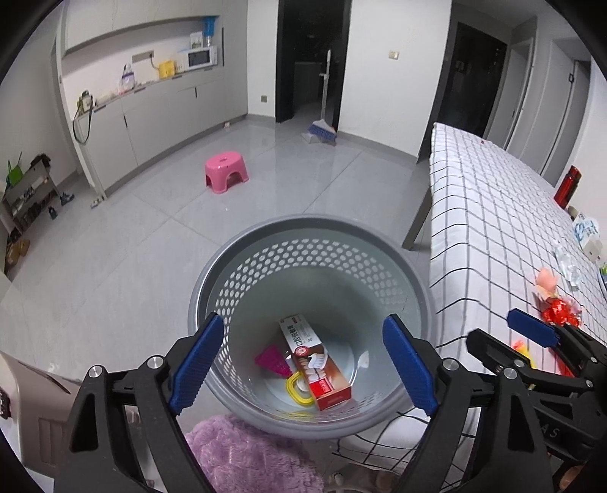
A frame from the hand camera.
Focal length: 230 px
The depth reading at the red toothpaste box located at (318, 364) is 12.8 inches.
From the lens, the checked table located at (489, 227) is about 11.5 inches away.
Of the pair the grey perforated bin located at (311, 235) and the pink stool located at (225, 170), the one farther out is the pink stool.
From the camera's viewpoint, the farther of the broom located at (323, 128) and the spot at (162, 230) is the broom located at (323, 128).
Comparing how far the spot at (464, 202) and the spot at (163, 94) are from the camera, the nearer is the spot at (464, 202).
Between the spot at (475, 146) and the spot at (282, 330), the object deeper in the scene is the spot at (475, 146).
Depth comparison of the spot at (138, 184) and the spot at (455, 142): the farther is the spot at (138, 184).
